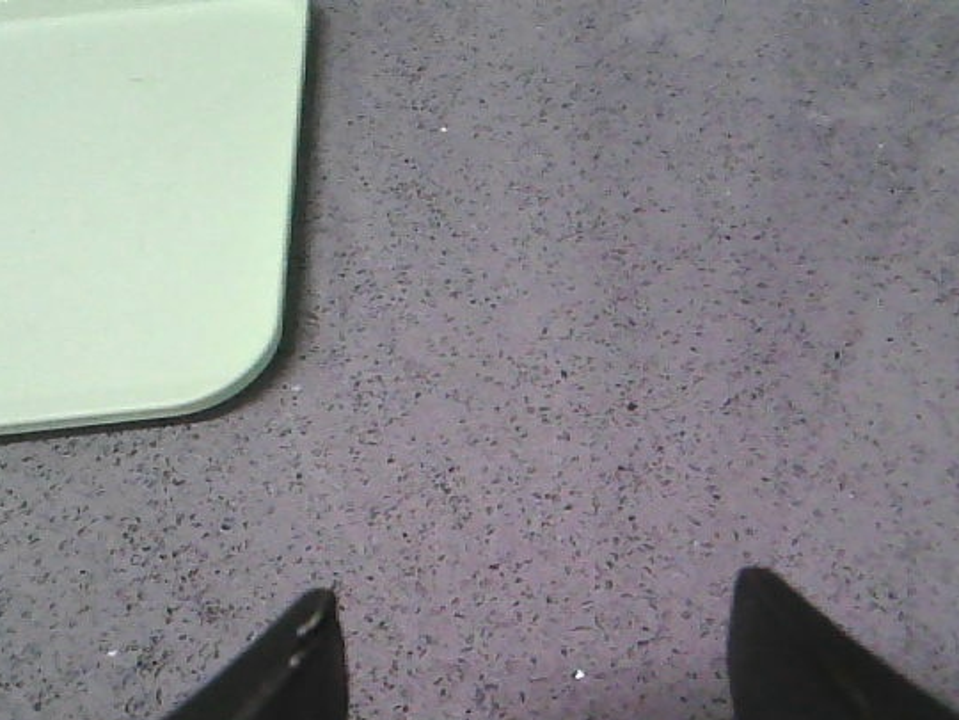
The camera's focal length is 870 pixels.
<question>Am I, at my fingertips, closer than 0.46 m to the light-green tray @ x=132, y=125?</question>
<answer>yes</answer>
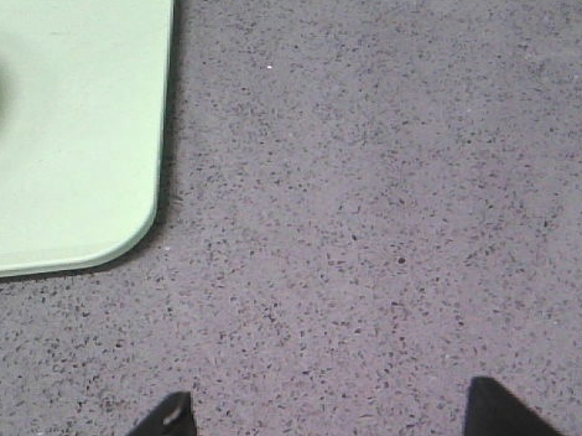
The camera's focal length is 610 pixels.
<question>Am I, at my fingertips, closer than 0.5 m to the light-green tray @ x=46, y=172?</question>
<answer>yes</answer>
